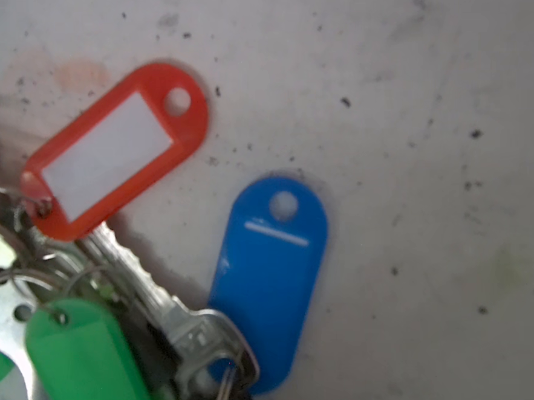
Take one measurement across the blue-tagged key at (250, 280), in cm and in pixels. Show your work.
True span: about 2.2 cm
Edge pixels: (216, 271), (310, 296)
Apparent span = sqrt((310 - 216)^2 + (296 - 271)^2) = 97 px
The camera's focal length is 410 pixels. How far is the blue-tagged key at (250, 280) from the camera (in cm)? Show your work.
Distance = focal length * true span / apparent span = 410 * 2.2 / 97 = 9.3 cm
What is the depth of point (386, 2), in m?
0.09
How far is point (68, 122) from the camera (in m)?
0.10
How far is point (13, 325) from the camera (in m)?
0.10
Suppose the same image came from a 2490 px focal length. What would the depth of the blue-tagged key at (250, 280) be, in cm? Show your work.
Distance = focal length * true span / apparent span = 2490 * 2.2 / 97 = 56.5 cm
